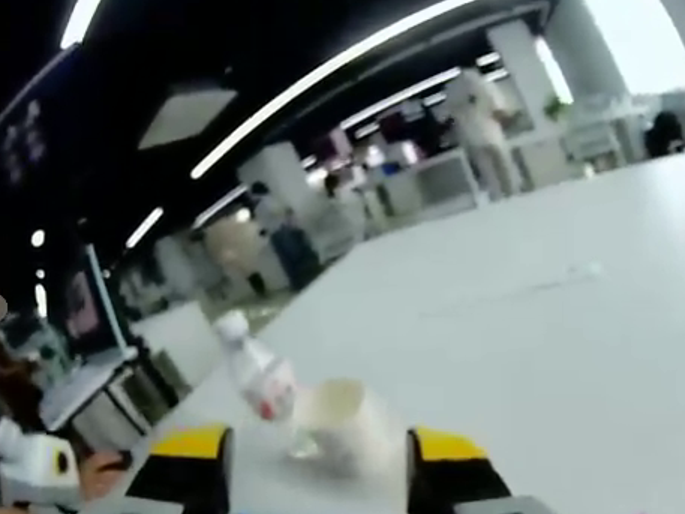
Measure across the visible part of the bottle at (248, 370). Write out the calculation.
Physical span: about 4.8 cm
Edge pixels: (234, 380), (275, 354)
Span in pixels = sqrt((275 - 234)^2 + (380 - 354)^2) = 49 px
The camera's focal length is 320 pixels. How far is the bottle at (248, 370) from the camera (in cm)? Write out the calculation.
Depth = focal length * physical span / span in pixels = 320 * 4.8 / 49 = 31.3 cm
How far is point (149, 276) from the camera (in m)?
4.883
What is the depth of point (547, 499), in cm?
14.3
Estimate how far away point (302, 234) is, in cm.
350.0
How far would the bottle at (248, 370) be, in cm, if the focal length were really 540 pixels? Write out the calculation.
Depth = focal length * physical span / span in pixels = 540 * 4.8 / 49 = 52.9 cm
